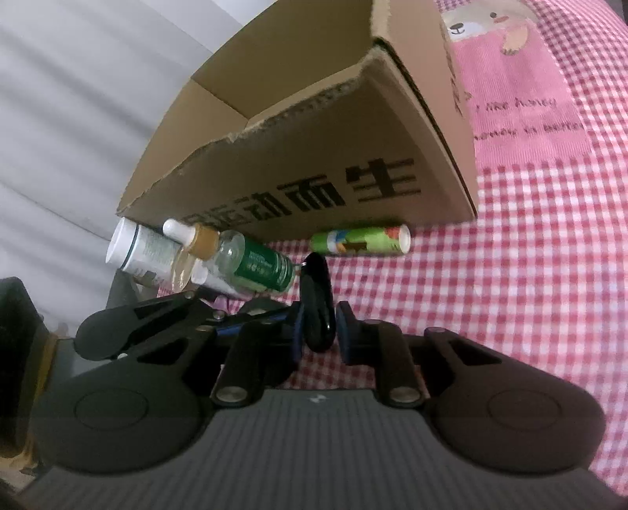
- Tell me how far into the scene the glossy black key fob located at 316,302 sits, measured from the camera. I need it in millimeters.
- approx. 131 mm
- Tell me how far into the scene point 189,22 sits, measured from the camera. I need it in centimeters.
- approx. 99.0 cm
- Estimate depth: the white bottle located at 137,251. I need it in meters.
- approx. 0.231 m
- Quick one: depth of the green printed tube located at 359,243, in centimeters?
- approx. 15.9 cm
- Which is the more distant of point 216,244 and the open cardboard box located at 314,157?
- point 216,244
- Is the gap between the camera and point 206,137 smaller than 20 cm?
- no
